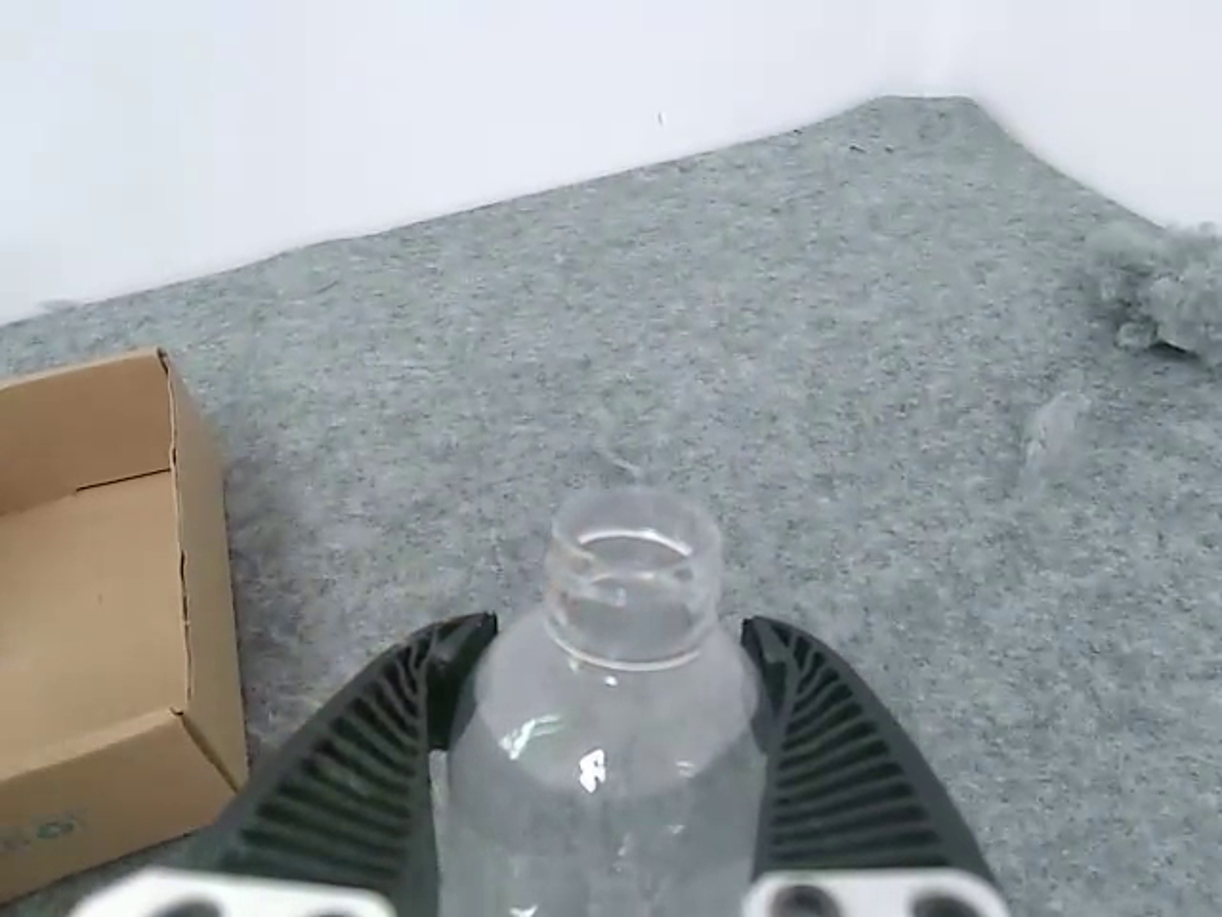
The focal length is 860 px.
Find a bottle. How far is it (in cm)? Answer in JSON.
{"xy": [604, 765], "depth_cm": 10.7}
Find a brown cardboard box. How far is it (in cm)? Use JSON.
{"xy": [121, 698], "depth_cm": 27.0}
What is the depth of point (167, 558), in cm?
30.8
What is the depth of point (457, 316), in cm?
41.6
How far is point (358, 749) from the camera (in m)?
0.095
